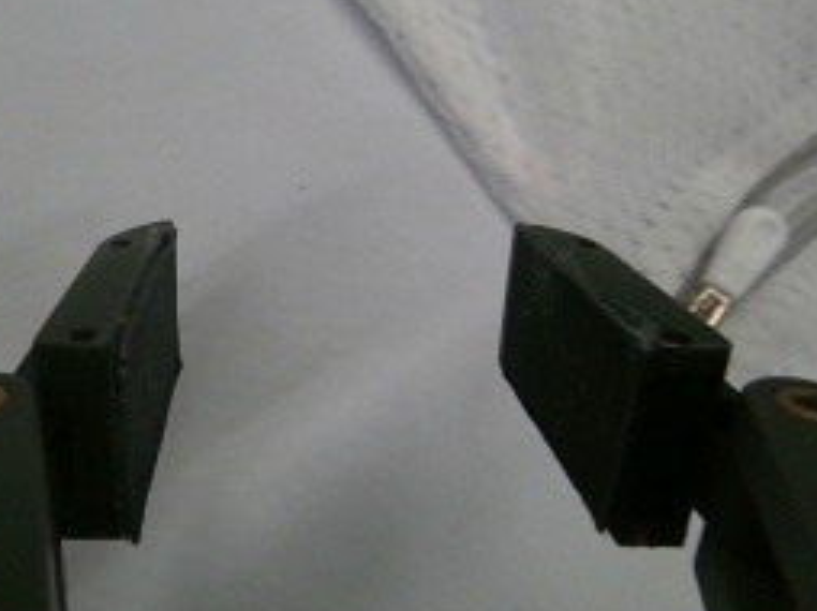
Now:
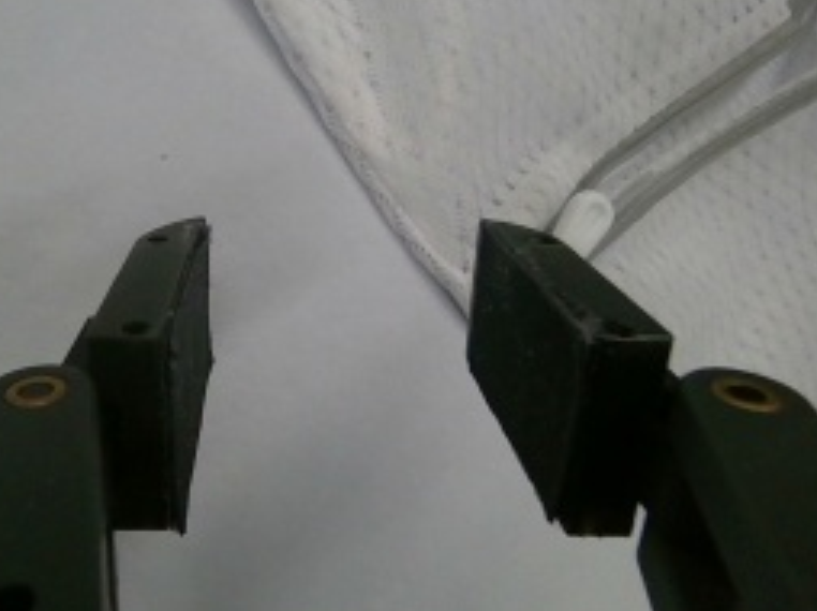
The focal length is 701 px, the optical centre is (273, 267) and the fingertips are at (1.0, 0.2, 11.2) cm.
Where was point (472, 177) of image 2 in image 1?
[621, 198]
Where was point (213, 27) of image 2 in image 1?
[347, 61]
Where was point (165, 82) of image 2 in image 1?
[301, 116]
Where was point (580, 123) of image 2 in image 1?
[742, 136]
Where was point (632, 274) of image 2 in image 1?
[812, 297]
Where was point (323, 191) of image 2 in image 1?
[460, 217]
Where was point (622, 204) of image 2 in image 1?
[797, 220]
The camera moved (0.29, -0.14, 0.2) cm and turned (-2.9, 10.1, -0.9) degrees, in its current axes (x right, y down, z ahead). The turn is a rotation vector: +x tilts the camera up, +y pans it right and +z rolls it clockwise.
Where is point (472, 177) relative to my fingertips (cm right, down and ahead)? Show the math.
Match in image 1: (621, 198)
Lens distortion: small
Without the rotation = (621, 198) rotated by (2.9, -10.1, 0.9) degrees = (481, 172)
Disparity in x = 481 - 472 = 9 px, too small to triangulate
Depth ≈ 16.7 cm
Right of the camera = (x - centre x) × depth / focal length = (472 - 273) × 16.7 / 701 = 4.7 cm
Down from the camera = (y - centre y) × depth / focal length = (177 - 267) × 16.7 / 701 = -2.1 cm
From the fingertips = (right, down, depth) - fingertips = (4.7, -2.1, 16.7) - (1.0, 0.2, 11.2) = (3.7, -2.3, 5.5) cm
Is that point where the fingertips would close? no
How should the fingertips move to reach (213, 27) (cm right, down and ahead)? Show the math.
Match in image 1: (347, 61)
Lens distortion: small
Without the rotation = (347, 61) rotated by (2.9, -10.1, 0.9) degrees = (227, 23)
Disparity in x = 227 - 213 = 14 px
Pixels from centre = 227 - 273 = -46 px
Depth = (focal length × move right - pixels from centre × move ahead) / disparity = (701 × 0.29 - (-46) × 0.2) / 14 = (203.29 - (-9.2)) / 14 = 212.49 / 14 = 15.2 cm
Right of the camera = (x - centre x) × depth / focal length = (213 - 273) × 15.2 / 701 = -1.3 cm
Down from the camera = (y - centre y) × depth / focal length = (27 - 267) × 15.2 / 701 = -5.2 cm
From the fingertips = (right, down, depth) - fingertips = (-1.3, -5.2, 15.2) - (1.0, 0.2, 11.2) = (-2.3, -5.4, 4.0) cm
Is that point where the fingertips would close? no
